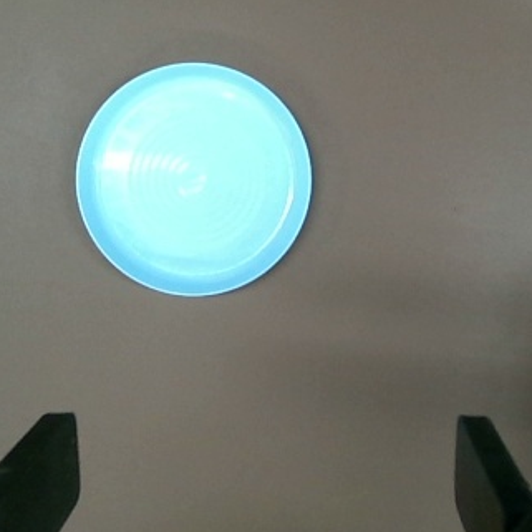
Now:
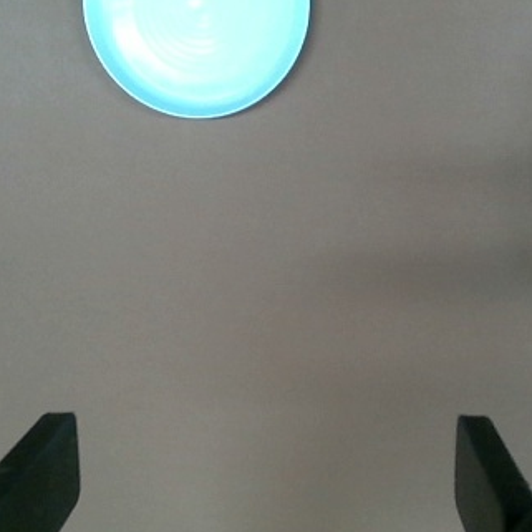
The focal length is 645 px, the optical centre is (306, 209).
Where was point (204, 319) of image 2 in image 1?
[143, 512]
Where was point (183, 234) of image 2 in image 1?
[136, 414]
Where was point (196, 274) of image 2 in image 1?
[143, 460]
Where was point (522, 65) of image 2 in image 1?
[512, 283]
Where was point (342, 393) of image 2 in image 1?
out of view
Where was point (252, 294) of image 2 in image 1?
[202, 490]
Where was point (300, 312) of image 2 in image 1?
[251, 517]
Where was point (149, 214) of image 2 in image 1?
[104, 387]
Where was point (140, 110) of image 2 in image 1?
[115, 275]
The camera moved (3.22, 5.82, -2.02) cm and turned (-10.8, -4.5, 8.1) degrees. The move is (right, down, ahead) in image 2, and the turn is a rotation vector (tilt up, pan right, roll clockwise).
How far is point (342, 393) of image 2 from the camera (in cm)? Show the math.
In image 1: out of view, so can't triangulate
Estimated depth: about 60.4 cm
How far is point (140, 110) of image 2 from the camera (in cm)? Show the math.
In image 1: (115, 275)
Lens distortion: small
Corrected for the turn = (115, 275) rotated by (10.8, 4.5, -8.1) degrees = (172, 175)
Parallax in y = 175 - 110 = 65 px
Pixels from centre = 175 - 209 = -34 px
Depth = (focal length * move down - pixels from centre * move ahead) / parallax = (645 * 5.82 - (-34) * (-2.02)) / 65 = (3753.9 - 68.68) / 65 = 3685.22 / 65 = 56.7 cm
